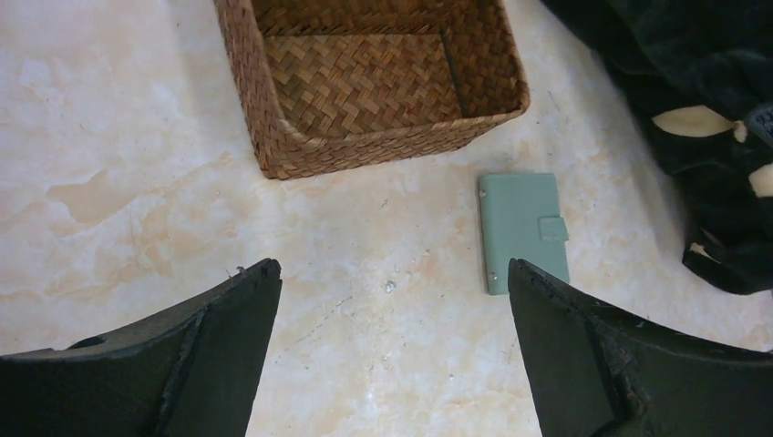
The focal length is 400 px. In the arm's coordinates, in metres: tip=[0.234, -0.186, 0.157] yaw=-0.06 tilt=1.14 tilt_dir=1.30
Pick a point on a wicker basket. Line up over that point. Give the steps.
Wicker basket: at (376, 81)
Where the gripper would land: (308, 287)
Error right in the image ≈ 0.046 m
Error up in the image ≈ 0.168 m
Image right, in the arm's axes = (cos(yaw), sin(yaw)) = (cos(-0.06), sin(-0.06)) = (0.998, -0.060)
Image up, in the arm's axes = (-sin(yaw), cos(yaw)) = (0.060, 0.998)
Move = error right × image right + error up × image up = 0.046 × (0.998, -0.060) + 0.168 × (0.060, 0.998) = (0.056, 0.165) m
New position = tip + move = (0.234, -0.186) + (0.056, 0.165) = (0.290, -0.021) m
Length of the move = √(0.056² + 0.165²) = 0.174 m
Lined up before the move (within 0.02 m)? 0.174 ≥ 0.02, so no
